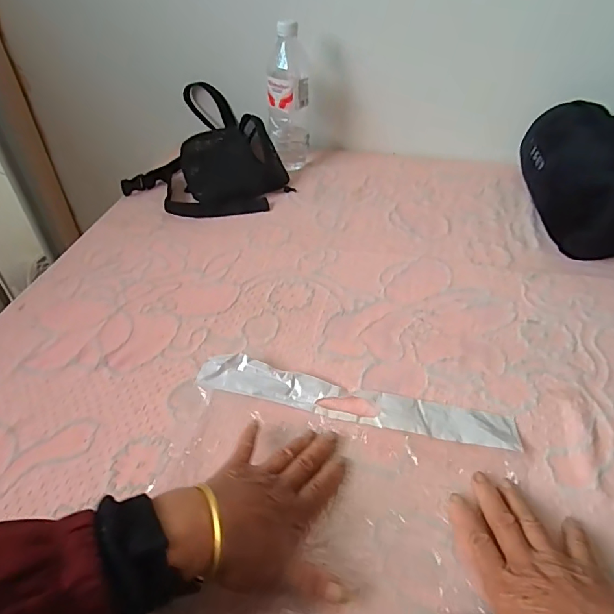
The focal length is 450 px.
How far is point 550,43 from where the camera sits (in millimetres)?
906

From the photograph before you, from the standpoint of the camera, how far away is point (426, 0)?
96.0cm

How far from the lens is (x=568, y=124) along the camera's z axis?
0.69 metres

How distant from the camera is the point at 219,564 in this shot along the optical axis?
0.900ft

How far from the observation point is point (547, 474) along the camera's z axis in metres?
0.40

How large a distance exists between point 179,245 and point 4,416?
1.032 feet

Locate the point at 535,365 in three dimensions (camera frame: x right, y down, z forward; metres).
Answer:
(0.240, 0.062, 0.488)

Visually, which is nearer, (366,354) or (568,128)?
(366,354)

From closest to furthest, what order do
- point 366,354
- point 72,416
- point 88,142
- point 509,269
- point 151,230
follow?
point 72,416 → point 366,354 → point 509,269 → point 151,230 → point 88,142

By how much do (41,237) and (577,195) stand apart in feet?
3.92

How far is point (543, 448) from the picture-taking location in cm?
41.5

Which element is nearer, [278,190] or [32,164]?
[278,190]

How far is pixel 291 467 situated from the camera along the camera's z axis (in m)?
0.37

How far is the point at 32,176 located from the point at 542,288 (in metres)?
1.11

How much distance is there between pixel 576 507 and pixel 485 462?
73 mm

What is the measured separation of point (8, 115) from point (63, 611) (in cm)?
109.4

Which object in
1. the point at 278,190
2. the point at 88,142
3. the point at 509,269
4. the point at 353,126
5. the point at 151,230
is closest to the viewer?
the point at 509,269

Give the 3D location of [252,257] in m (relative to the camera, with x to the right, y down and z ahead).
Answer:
(-0.076, -0.067, 0.628)

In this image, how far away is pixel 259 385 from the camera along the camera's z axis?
1.495 feet

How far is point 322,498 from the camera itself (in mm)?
373

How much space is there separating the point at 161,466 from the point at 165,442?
0.078 feet

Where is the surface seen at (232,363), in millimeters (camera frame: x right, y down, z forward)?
(-77, 58, 466)

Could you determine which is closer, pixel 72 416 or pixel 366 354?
pixel 72 416
